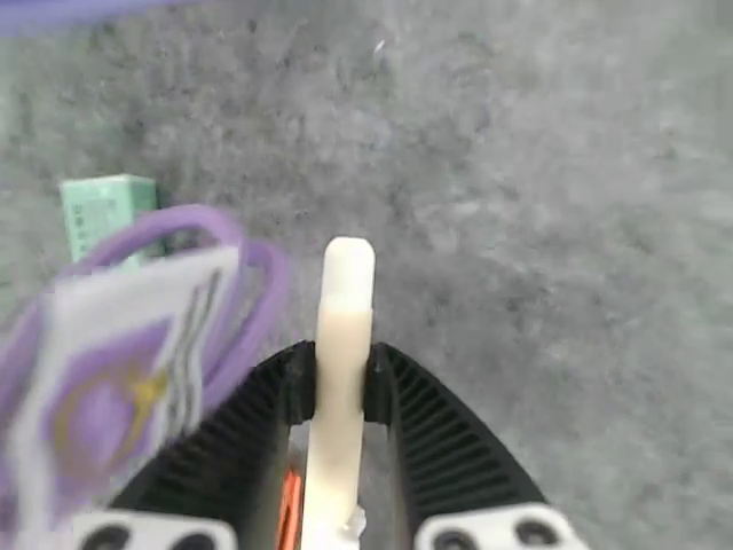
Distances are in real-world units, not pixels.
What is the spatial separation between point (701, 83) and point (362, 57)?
8.2 cm

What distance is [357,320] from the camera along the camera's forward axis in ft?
0.397

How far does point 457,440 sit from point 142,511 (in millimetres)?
54

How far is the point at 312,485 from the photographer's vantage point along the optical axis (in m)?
0.124

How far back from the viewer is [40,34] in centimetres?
12.8

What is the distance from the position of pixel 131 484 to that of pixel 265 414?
0.089 feet

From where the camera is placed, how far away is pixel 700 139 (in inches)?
4.95

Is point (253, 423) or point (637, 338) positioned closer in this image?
point (253, 423)

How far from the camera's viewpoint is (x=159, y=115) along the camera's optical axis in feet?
0.424

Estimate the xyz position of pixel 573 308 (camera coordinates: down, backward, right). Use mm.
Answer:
(8, -132, 50)

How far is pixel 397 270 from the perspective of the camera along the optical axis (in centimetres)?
13.2

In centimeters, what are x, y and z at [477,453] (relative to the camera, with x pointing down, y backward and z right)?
(3.2, -9.3, 1.8)

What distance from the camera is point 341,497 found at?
0.124 meters

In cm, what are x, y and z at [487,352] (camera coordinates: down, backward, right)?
(2.0, -13.4, 2.8)

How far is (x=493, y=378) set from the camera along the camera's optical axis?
135 millimetres

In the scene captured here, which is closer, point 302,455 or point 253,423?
point 253,423

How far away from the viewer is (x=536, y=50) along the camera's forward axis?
125 millimetres

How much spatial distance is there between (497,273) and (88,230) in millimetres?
97
